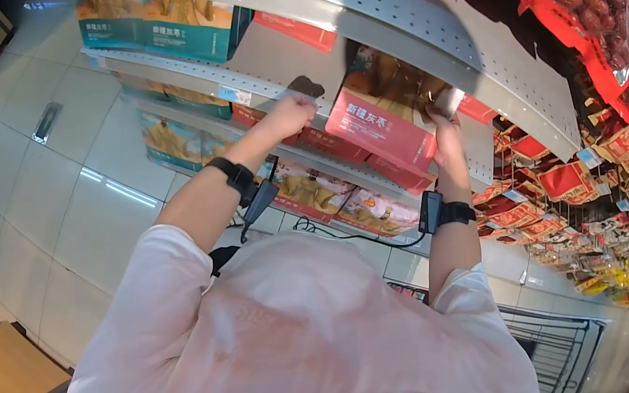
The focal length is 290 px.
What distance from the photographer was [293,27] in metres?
0.631

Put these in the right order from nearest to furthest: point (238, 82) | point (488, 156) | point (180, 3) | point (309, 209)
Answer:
1. point (180, 3)
2. point (238, 82)
3. point (488, 156)
4. point (309, 209)

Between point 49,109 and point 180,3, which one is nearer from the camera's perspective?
point 180,3

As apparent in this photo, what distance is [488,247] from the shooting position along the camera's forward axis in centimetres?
192.6

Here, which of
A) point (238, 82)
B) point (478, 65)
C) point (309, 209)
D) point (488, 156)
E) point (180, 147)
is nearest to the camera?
point (478, 65)

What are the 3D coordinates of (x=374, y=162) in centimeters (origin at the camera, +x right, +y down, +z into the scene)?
(19.6, -10.8, 91.8)

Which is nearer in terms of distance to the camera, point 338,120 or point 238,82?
point 338,120

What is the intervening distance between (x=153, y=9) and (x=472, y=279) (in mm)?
807

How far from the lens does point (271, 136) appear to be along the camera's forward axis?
0.420 meters

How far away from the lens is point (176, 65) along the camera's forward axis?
0.565 m

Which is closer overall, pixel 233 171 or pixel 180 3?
pixel 233 171

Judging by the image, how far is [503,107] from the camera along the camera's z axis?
37.8cm

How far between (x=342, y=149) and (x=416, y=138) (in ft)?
1.304

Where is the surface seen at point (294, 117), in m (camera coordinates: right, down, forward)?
(-0.032, -0.130, 0.461)

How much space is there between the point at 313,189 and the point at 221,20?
2.533 feet

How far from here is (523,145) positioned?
23.46 inches

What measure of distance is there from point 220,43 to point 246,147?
1.041 feet

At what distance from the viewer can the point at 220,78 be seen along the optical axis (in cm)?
58.9

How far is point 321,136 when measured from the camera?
873 mm

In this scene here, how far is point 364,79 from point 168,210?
0.408 meters

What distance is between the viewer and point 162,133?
1095 millimetres

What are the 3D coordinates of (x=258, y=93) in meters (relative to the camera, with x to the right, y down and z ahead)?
(-0.122, -0.229, 0.598)

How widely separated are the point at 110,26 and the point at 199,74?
28.7cm
